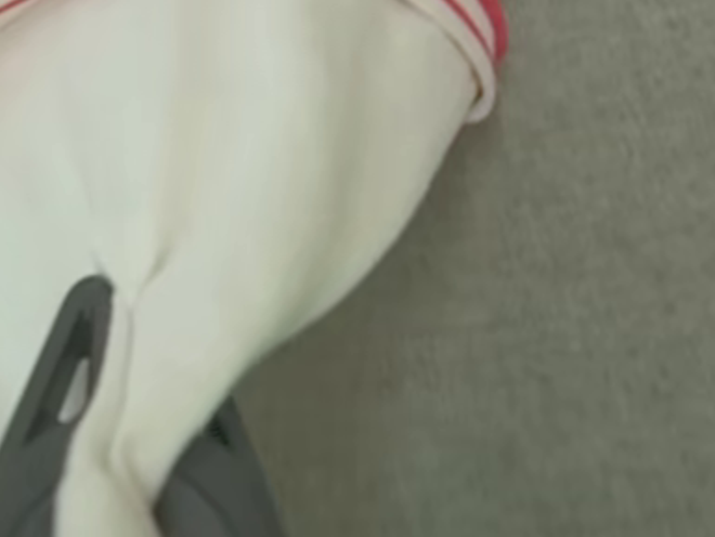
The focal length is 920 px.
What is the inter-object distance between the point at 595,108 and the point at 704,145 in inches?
0.78

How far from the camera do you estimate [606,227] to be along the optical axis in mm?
174

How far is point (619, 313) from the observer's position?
0.549 ft

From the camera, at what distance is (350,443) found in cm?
16.5

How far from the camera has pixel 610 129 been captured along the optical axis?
183mm

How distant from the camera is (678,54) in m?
0.19

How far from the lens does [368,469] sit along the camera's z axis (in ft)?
0.53

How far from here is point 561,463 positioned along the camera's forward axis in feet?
0.52

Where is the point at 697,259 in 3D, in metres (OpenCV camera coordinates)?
(0.055, -0.002, 0.169)

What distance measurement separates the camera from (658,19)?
0.19 meters

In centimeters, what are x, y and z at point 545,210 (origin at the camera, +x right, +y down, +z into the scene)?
(3.3, -1.1, 17.8)

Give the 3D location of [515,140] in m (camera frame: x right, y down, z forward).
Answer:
(0.029, -0.025, 0.186)

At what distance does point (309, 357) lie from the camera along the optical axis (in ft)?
0.57
